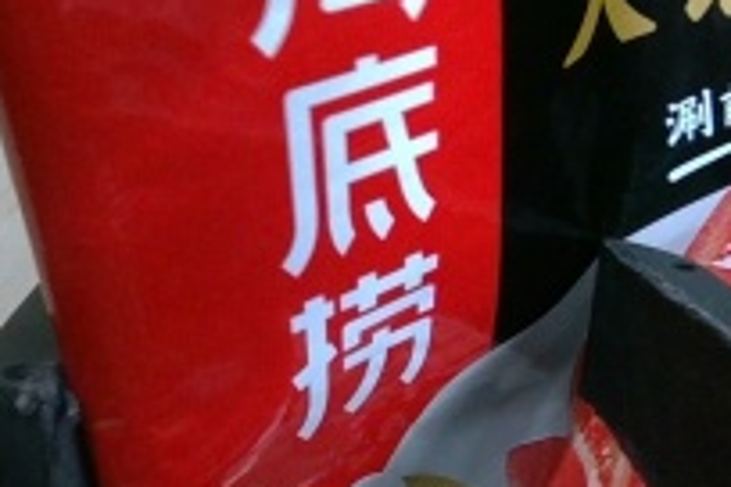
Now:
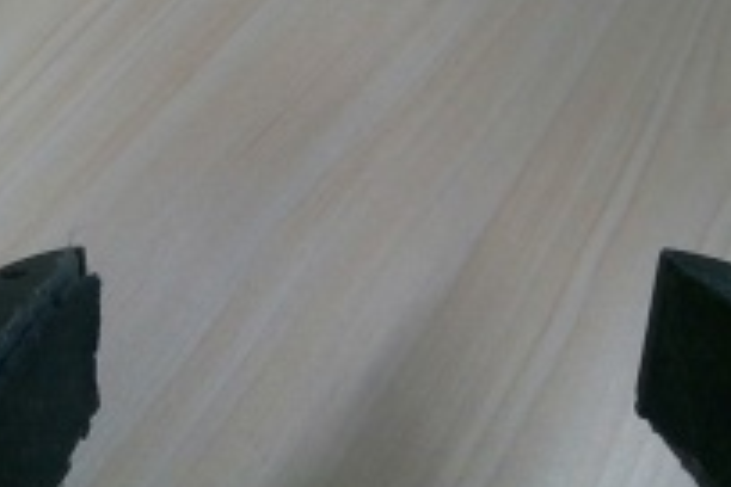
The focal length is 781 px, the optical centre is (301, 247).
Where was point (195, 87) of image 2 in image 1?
hidden
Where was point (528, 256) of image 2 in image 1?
hidden
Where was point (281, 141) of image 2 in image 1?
hidden
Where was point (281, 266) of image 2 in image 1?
hidden
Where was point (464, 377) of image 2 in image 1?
hidden
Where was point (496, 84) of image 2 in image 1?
hidden
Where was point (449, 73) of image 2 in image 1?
hidden
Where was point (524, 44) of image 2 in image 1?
hidden
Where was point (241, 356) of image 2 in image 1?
hidden
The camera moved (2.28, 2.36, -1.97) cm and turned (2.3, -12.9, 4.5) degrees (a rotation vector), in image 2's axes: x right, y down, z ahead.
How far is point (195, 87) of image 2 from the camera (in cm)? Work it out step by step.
In image 1: hidden, so can't triangulate
Estimated depth ~ 19.8 cm
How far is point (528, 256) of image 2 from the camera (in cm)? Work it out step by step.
In image 1: hidden, so can't triangulate
Estimated depth ~ 18.2 cm
